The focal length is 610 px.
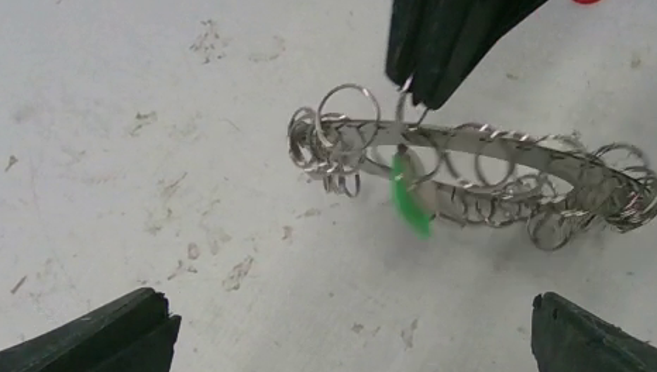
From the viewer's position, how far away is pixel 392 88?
36.0 cm

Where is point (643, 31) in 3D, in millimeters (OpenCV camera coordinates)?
(174, -85, 331)

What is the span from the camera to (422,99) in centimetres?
17.5

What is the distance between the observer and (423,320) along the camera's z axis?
0.29 m

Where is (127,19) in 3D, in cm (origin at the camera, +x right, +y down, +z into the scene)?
(-14.2, -11.8, 45.4)

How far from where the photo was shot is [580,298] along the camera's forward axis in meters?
0.27

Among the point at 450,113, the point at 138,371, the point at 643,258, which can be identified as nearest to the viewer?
the point at 138,371

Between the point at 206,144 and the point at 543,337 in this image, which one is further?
the point at 206,144

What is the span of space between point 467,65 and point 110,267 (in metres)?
0.26

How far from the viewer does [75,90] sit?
1.422 ft

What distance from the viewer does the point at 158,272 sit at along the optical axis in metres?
0.34

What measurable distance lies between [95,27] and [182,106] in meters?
0.12

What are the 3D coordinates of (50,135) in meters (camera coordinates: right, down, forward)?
(-0.184, -0.032, 0.420)

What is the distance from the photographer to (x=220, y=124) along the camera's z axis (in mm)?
383

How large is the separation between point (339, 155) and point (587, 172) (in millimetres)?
83

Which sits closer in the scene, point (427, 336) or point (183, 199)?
point (427, 336)

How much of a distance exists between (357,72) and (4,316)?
25.2 centimetres

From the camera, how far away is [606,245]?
0.28m

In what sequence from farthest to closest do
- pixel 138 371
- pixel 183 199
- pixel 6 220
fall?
pixel 6 220 → pixel 183 199 → pixel 138 371

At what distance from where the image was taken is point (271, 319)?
31.2 centimetres

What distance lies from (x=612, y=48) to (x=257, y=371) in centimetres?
25.7

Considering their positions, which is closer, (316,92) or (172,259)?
(172,259)

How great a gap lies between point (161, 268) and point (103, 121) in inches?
4.81
